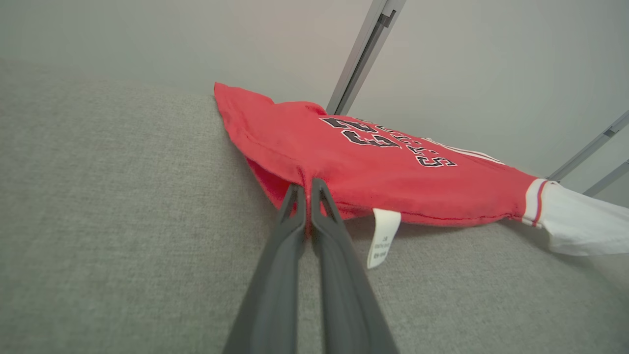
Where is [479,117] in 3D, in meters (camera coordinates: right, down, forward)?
(0.514, -0.162, 0.735)

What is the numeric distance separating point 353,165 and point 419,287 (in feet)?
0.298

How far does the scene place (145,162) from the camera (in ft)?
0.534

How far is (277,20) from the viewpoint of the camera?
47.9cm

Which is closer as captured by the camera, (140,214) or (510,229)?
(140,214)

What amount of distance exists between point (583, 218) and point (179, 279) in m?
0.365

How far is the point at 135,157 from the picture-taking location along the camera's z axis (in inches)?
6.44

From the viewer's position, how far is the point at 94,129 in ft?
0.569

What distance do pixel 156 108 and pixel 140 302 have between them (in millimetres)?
177

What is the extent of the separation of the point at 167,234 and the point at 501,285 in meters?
0.239

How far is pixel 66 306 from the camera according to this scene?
0.308 feet

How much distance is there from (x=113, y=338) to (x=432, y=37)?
0.694m

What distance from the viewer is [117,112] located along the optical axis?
198 millimetres

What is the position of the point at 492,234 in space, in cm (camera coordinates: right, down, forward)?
(17.6, 6.3, 23.2)

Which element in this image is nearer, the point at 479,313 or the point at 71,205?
the point at 71,205

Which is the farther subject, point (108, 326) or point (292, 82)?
point (292, 82)

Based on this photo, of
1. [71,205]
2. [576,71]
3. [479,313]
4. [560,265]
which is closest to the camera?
[71,205]

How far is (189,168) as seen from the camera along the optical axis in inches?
6.74

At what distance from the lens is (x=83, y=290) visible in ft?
0.327

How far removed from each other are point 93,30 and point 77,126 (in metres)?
0.426

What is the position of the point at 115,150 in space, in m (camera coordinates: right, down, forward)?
(-0.135, -0.014, 0.163)

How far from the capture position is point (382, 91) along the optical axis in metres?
0.628

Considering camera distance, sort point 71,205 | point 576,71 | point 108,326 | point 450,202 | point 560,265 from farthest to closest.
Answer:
point 576,71 → point 560,265 → point 450,202 → point 71,205 → point 108,326
